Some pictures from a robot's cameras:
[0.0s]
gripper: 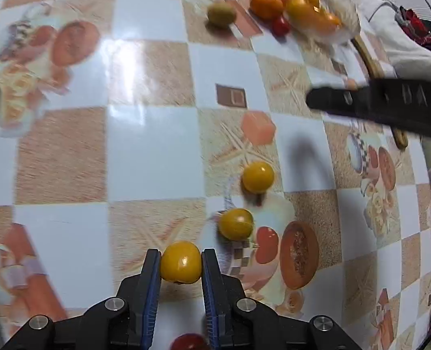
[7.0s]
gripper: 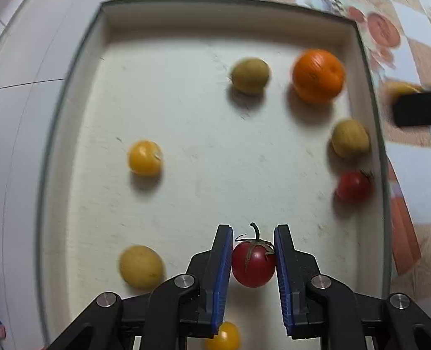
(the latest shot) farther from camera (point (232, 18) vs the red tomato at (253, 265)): point (232, 18)
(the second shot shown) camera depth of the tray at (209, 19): 18.2 centimeters
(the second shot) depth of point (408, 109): 8.8 centimeters
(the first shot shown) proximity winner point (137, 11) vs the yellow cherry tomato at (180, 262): the yellow cherry tomato at (180, 262)
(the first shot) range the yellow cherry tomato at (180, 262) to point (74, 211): 7.7 centimeters
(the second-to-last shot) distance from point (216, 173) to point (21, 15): 23.7 centimeters
